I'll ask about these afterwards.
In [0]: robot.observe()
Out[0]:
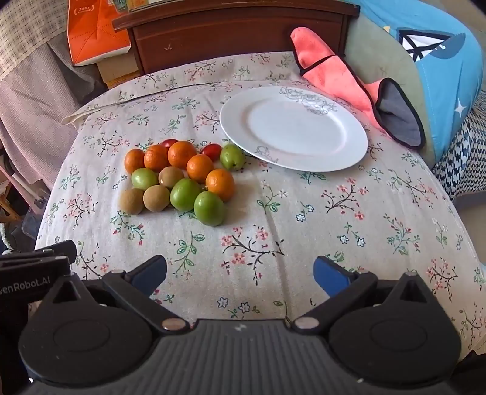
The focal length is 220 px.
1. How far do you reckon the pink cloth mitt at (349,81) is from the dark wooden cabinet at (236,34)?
234 mm
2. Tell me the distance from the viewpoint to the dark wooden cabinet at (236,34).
352 mm
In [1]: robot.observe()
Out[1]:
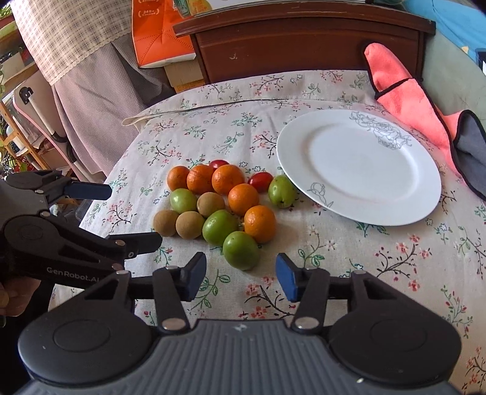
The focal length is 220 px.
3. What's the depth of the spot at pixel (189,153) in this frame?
313 mm
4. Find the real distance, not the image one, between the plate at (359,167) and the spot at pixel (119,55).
602 mm
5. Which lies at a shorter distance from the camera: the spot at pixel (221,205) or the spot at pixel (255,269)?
the spot at pixel (255,269)
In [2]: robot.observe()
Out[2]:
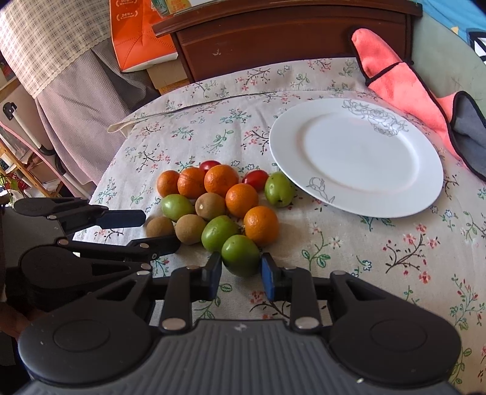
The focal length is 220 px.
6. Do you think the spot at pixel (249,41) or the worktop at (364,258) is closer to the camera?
the worktop at (364,258)
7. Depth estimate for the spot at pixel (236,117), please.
317 mm
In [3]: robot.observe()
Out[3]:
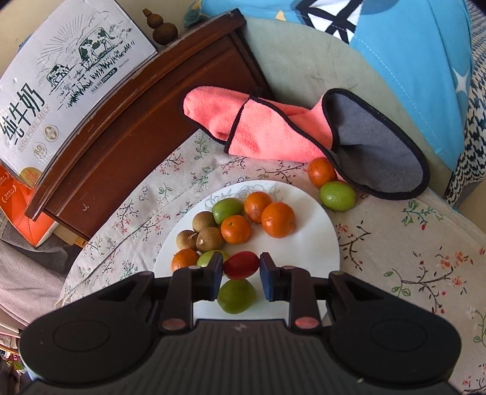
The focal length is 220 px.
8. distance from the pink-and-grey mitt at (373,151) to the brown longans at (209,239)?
191 mm
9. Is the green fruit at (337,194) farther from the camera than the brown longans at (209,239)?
no
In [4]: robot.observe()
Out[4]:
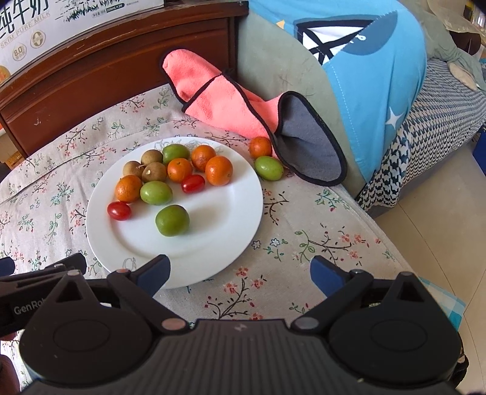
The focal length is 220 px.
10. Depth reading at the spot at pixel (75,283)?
66 mm
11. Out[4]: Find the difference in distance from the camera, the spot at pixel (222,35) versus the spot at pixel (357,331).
268 mm
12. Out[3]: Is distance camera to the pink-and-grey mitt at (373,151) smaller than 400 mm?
yes
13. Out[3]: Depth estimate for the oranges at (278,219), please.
196 mm
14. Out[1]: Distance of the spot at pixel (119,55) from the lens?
436 mm
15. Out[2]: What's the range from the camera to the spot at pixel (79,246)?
123 mm
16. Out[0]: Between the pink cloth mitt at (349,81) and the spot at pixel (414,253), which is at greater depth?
the pink cloth mitt at (349,81)
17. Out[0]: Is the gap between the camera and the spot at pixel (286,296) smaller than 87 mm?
no
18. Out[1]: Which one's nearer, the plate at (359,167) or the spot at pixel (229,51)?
the plate at (359,167)
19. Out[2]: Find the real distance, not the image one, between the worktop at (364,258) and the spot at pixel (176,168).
235 mm
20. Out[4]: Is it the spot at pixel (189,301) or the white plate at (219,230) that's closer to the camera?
the spot at pixel (189,301)
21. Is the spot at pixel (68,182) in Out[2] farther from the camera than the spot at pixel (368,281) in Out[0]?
yes
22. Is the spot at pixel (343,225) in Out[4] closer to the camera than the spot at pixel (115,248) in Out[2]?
no
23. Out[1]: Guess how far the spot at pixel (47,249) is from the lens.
96 mm
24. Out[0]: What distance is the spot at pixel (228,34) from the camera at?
350 mm
